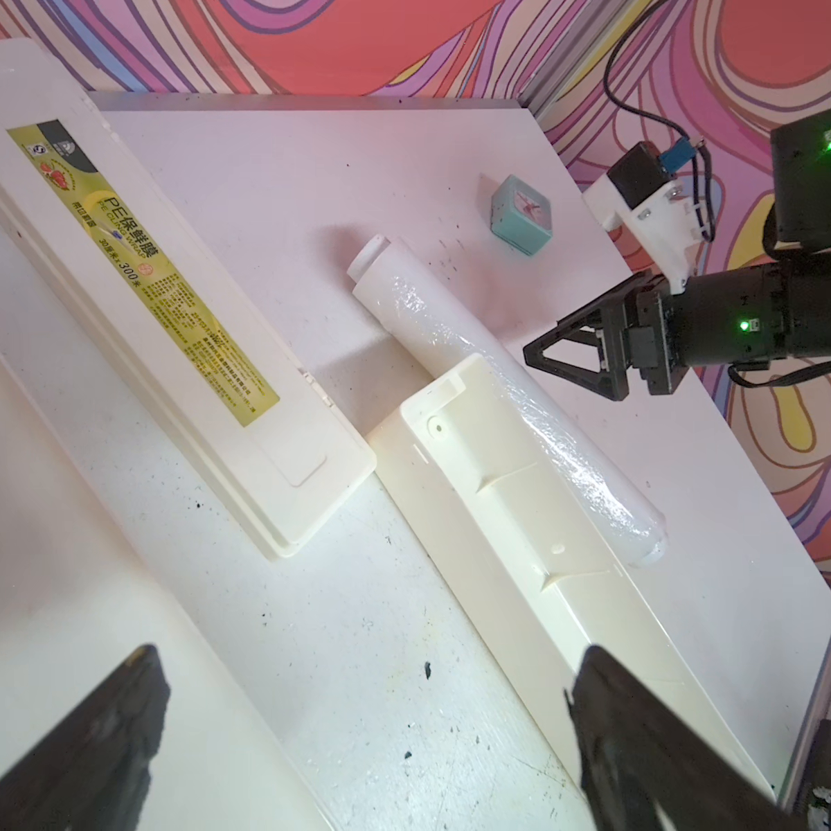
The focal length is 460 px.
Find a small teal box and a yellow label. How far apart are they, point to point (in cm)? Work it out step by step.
Small teal box: pixel (522, 215), depth ≈ 47.9 cm
Yellow label: pixel (156, 303), depth ≈ 28.4 cm
Gap across the image ≈ 31.8 cm
Depth gap = 47.9 - 28.4 = 19.5 cm
Straight-line distance = √(gap across the image² + depth gap²) = √(31.8² + 19.5²) = 37.3 cm
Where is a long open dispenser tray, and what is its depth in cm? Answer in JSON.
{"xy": [522, 516], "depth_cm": 35.5}
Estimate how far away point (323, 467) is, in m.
0.298
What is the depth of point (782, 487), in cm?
59.9
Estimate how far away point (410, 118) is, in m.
0.507
